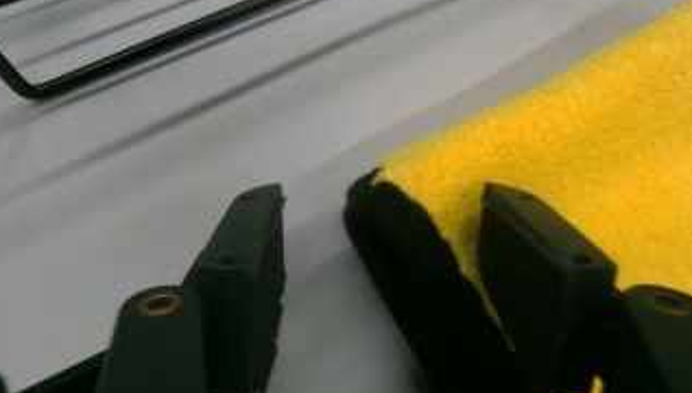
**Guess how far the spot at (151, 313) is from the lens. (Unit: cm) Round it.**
~6 cm.

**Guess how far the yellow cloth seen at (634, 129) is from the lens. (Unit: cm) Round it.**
~12 cm.

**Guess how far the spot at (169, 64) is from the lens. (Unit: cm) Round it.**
~14 cm.

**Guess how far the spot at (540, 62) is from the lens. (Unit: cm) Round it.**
~16 cm.

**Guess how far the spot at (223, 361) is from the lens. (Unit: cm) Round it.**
~7 cm.

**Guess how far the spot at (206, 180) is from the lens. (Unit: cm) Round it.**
~13 cm.

